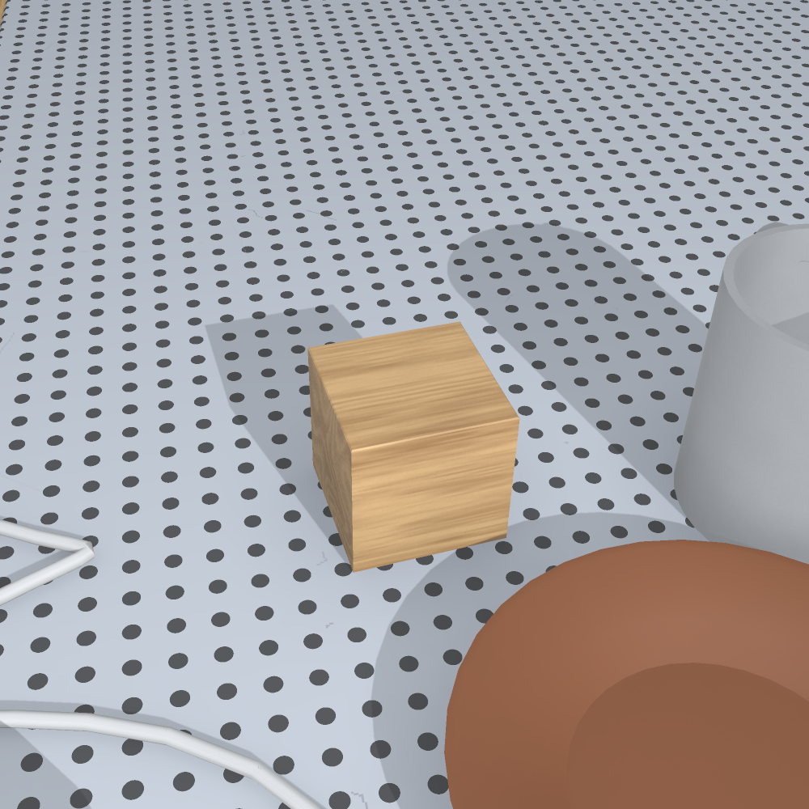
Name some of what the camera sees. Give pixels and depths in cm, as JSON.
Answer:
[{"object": "cube", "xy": [411, 444], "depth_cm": 32.0}]

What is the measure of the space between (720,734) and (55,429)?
251 millimetres

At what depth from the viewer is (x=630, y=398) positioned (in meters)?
0.419

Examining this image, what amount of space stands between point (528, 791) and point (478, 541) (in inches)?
3.77

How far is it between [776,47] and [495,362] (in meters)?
0.394

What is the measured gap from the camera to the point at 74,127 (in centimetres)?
59.1

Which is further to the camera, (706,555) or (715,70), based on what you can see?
(715,70)

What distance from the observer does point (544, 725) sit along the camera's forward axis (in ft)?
0.973

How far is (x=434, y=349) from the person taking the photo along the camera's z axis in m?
0.353

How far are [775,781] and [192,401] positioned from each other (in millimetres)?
240

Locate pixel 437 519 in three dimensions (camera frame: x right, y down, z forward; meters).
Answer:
(0.010, 0.036, 0.344)

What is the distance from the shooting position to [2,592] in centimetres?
33.3

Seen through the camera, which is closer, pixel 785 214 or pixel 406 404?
pixel 406 404

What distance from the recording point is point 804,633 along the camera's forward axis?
0.317 m

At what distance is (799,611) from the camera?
12.61 inches

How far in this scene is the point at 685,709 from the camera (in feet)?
1.004

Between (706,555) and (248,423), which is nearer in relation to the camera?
(706,555)

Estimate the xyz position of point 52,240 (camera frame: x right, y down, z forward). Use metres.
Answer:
(-0.162, -0.075, 0.501)
